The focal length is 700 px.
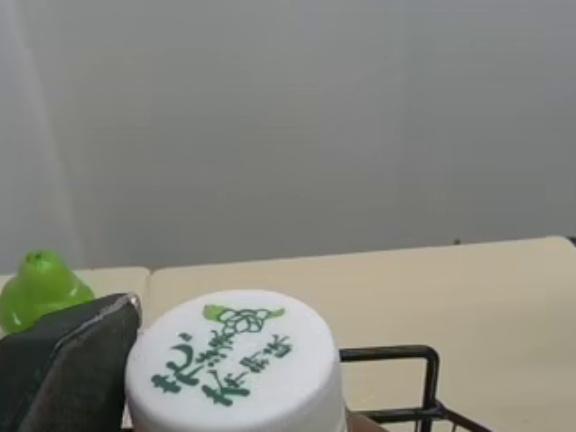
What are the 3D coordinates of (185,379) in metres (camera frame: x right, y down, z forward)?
(-0.012, 0.020, 0.084)

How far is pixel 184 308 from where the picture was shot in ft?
0.305

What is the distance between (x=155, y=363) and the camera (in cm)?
8.5

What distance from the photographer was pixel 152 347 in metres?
0.087

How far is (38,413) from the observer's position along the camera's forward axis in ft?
0.216

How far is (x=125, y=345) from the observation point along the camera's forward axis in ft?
0.289

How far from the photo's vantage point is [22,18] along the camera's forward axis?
3.398 feet

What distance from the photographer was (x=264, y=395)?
0.268 feet

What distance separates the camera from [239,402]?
81 mm

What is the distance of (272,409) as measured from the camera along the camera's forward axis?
3.15 inches
